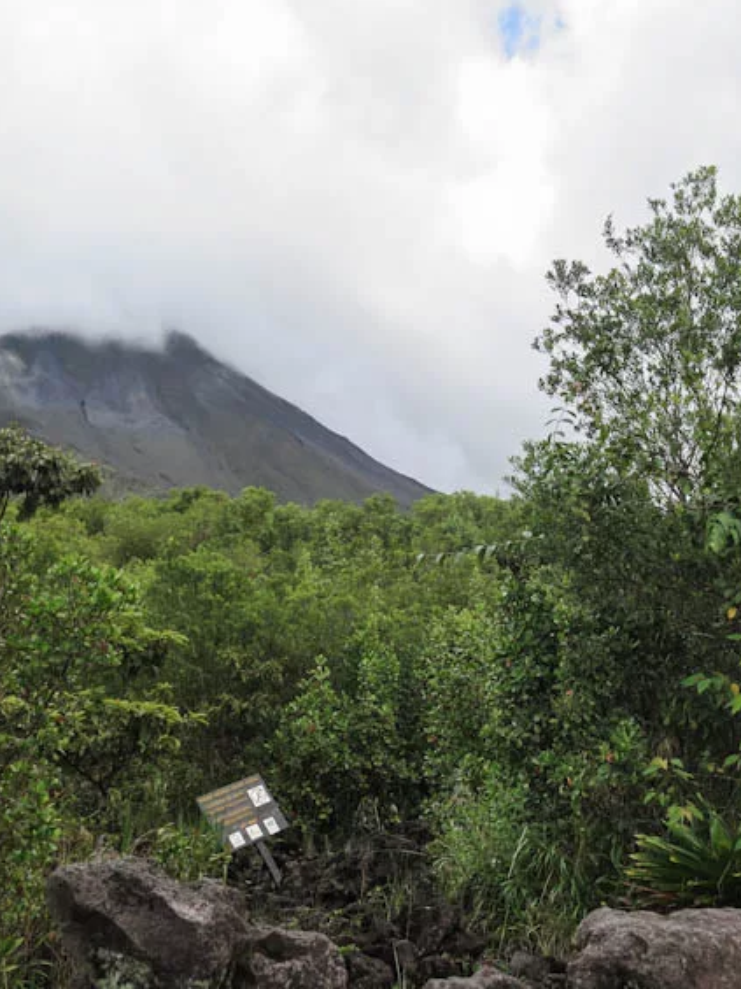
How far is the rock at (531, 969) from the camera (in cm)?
351.4
